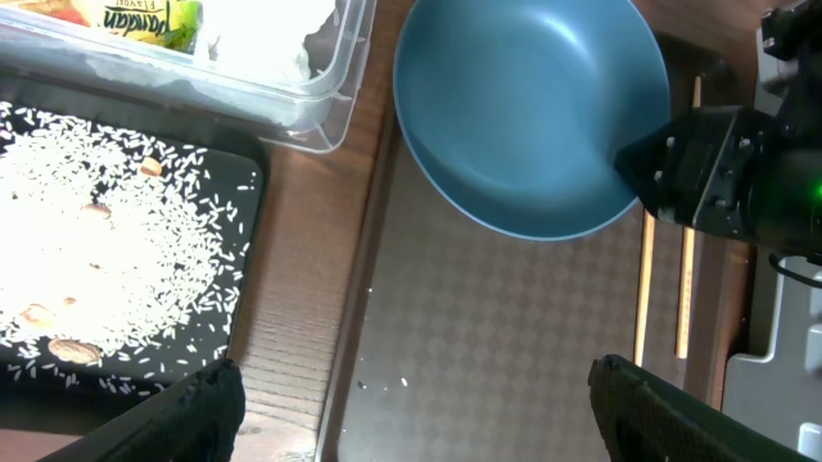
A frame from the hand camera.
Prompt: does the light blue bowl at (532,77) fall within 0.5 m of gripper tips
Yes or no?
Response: yes

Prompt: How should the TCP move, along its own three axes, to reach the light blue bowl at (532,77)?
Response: right by 0.093 m, up by 0.037 m, forward by 0.280 m

